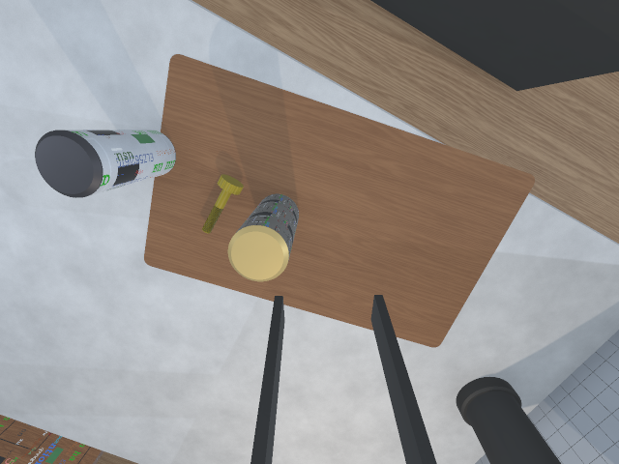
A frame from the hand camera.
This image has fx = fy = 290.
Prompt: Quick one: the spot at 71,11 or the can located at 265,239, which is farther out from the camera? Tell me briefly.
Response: Probably the spot at 71,11.

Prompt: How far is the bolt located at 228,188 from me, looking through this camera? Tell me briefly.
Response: Its depth is about 33.6 centimetres.

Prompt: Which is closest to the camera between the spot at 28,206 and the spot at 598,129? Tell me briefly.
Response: The spot at 28,206, by the look of it.

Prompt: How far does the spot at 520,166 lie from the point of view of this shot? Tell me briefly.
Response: The spot at 520,166 sits about 102.6 centimetres away.

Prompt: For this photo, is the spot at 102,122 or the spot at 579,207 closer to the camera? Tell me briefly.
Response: The spot at 102,122 is in front.

